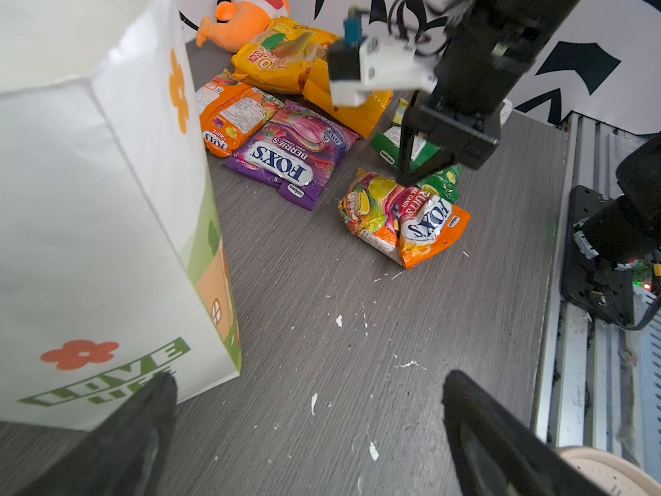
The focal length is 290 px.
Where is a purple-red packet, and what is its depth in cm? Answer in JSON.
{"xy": [291, 155], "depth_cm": 39.6}
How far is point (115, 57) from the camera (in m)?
0.064
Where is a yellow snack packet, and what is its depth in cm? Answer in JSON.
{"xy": [274, 62], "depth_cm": 49.6}
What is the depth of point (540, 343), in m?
0.312
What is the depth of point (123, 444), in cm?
6.9
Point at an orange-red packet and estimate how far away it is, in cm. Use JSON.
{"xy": [407, 222], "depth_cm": 33.7}
